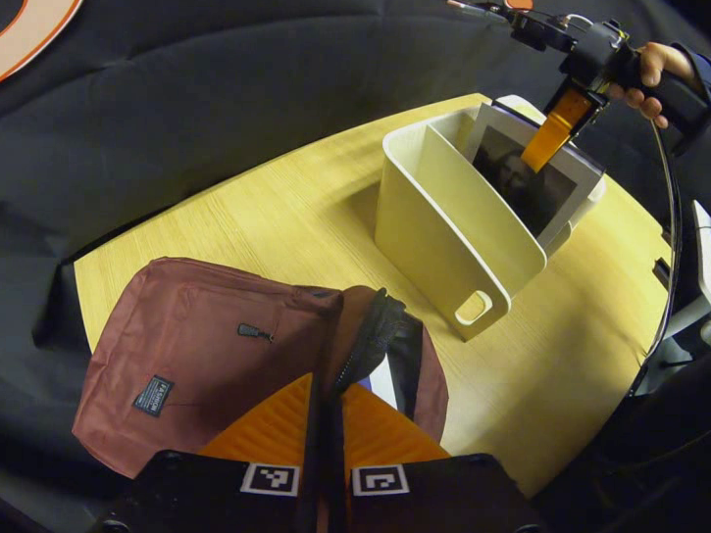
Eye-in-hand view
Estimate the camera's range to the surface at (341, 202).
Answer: Around 52.1 centimetres.
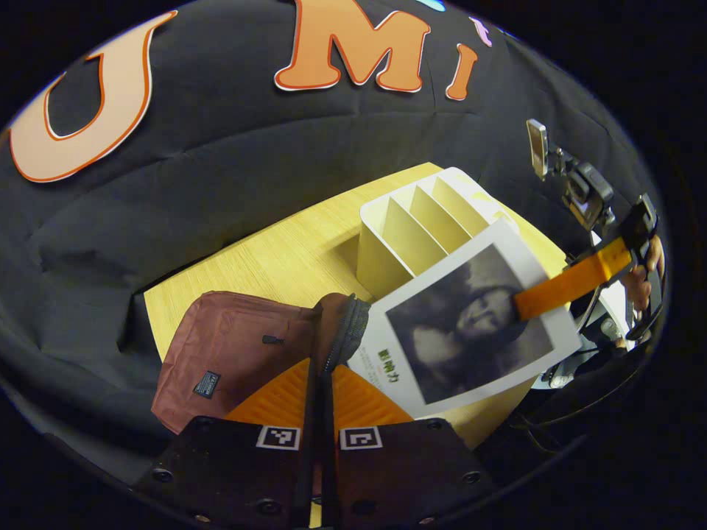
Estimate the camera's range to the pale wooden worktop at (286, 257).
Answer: Around 54.5 centimetres.
